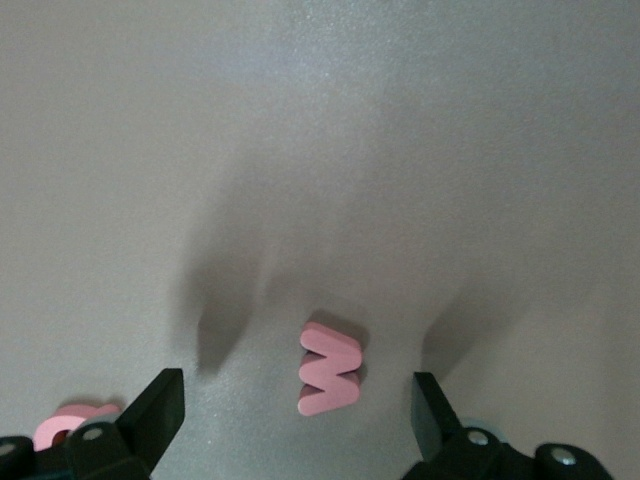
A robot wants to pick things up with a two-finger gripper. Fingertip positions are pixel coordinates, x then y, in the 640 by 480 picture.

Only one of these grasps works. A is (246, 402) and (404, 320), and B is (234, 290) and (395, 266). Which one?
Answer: A

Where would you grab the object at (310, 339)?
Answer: [[272, 364], [389, 368]]

